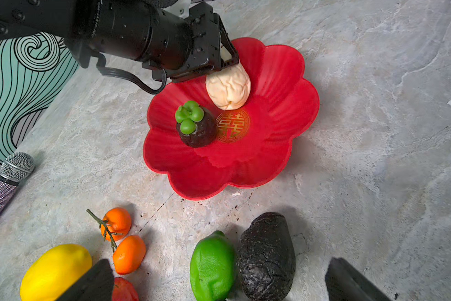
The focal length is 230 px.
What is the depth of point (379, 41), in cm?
34.5
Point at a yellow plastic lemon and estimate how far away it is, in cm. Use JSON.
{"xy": [61, 266], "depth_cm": 28.6}
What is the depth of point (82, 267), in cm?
30.1
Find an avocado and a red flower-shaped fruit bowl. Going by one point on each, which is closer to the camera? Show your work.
Avocado: pixel (265, 251), depth ≈ 21.3 cm
Red flower-shaped fruit bowl: pixel (247, 155), depth ≈ 32.7 cm
Comparison: 21.3 < 32.7
Answer: avocado
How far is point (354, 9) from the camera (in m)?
0.39
